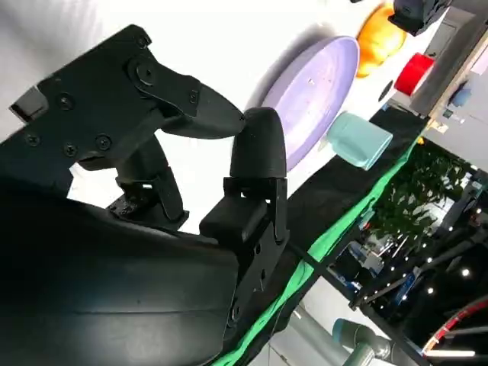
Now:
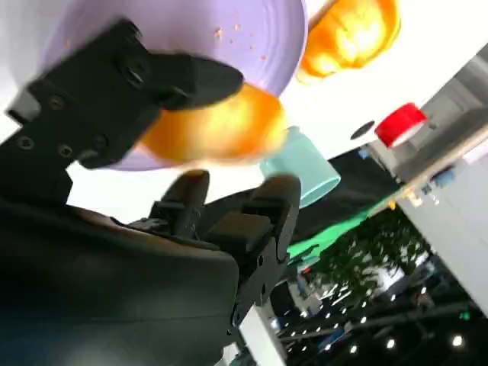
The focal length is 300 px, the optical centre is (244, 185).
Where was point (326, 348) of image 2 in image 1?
[404, 298]
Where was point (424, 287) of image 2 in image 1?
[478, 207]
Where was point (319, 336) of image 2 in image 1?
[391, 290]
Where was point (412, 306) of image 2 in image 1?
[472, 229]
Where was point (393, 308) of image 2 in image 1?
[454, 238]
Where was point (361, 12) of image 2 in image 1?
[384, 29]
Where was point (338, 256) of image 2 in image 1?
[384, 207]
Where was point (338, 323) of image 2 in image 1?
[406, 272]
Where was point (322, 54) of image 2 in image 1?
[365, 64]
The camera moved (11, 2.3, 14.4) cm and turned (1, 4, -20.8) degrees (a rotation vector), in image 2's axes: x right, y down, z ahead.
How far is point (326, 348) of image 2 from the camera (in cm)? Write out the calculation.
Same point in image 1: (404, 298)
Lens distortion: small
Corrected for the turn = (404, 298) rotated by (-1, -4, 20.8) degrees = (330, 345)
Shift in x = 330 - 326 = 4 px, too small to triangulate
Depth by eye ~ 484.0 cm
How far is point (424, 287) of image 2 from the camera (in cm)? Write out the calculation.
Same point in image 1: (478, 207)
Lens distortion: small
Corrected for the turn = (478, 207) rotated by (-1, -4, 20.8) degrees = (425, 285)
Shift in y = 285 - 287 = -2 px, too small to triangulate
Depth by eye ~ 430.7 cm
